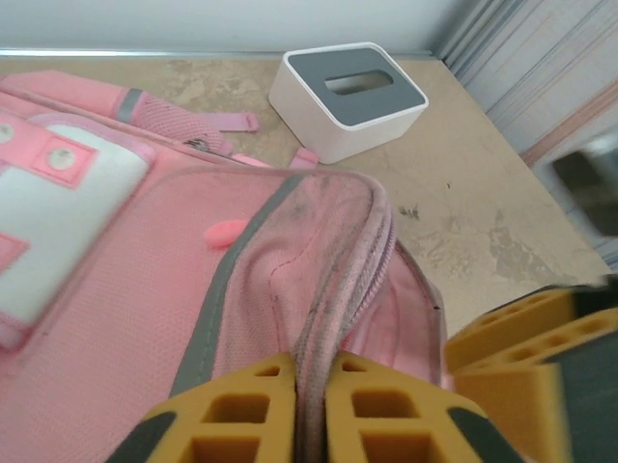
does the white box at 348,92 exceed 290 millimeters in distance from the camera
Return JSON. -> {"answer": true}
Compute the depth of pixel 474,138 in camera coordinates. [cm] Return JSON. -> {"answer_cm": 62.2}
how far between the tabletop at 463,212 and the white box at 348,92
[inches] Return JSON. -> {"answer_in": 8.7}
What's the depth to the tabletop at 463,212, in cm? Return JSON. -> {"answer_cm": 50.7}
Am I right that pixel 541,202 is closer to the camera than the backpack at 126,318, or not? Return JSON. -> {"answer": false}
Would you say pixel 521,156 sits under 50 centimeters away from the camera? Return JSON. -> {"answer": false}
